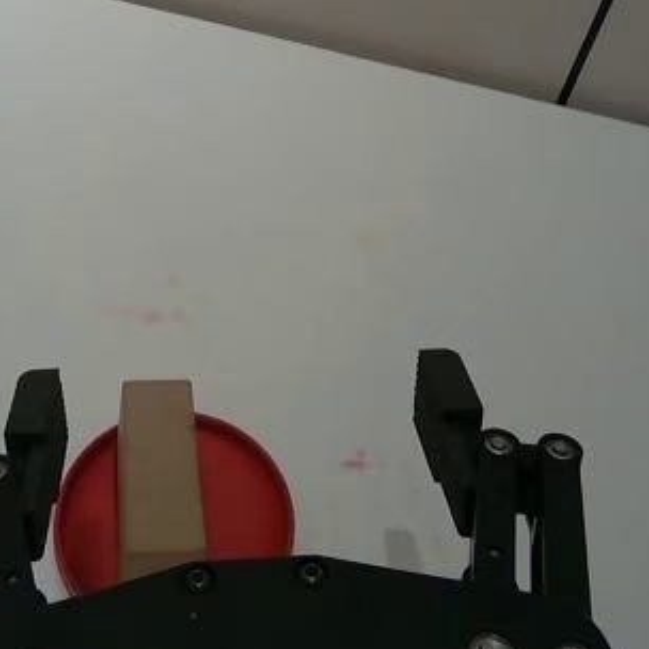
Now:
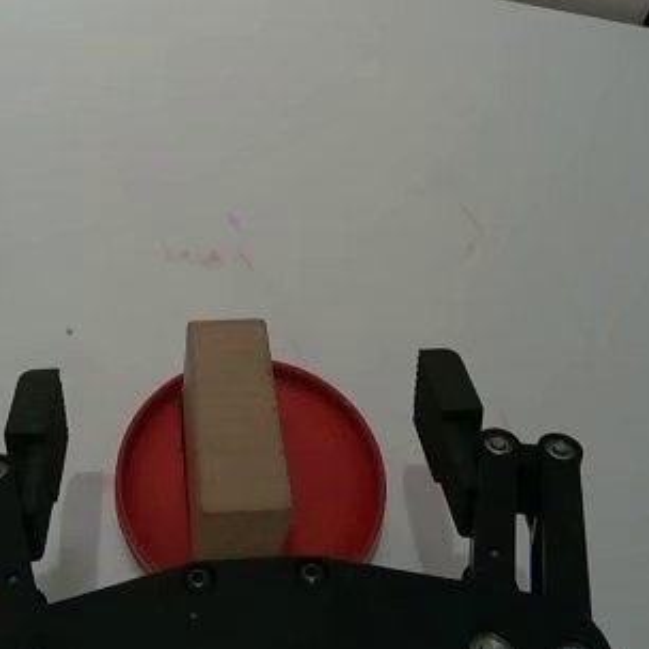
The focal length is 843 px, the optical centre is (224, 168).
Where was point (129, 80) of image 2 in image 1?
[80, 143]
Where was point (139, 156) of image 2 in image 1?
[87, 217]
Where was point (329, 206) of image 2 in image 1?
[260, 268]
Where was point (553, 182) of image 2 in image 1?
[465, 250]
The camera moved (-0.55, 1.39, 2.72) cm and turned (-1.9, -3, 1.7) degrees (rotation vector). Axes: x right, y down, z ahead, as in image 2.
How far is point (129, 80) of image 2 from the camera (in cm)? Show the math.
Match in image 1: (80, 143)
Lens distortion: small
Without the rotation = (80, 143) rotated by (1.9, 3, -1.7) degrees = (124, 119)
Parallax in y = 119 - 80 = 39 px
Pixels from centre = 119 - 168 = -49 px
Depth = (focal length × move down - pixels from centre × move ahead) / parallax = (843 × 1.39 - (-49) × 2.72) / 39 = (1171.77 - (-133.28)) / 39 = 1305.05 / 39 = 33.5 cm
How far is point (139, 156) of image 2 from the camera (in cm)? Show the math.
Match in image 1: (87, 217)
Lens distortion: small
Without the rotation = (87, 217) rotated by (1.9, 3, -1.7) degrees = (133, 192)
Parallax in y = 192 - 156 = 36 px
Pixels from centre = 192 - 168 = 24 px
Depth = (focal length × move down - pixels from centre × move ahead) / parallax = (843 × 1.39 - 24 × 2.72) / 36 = (1171.77 - 65.28) / 36 = 1106.49 / 36 = 30.7 cm
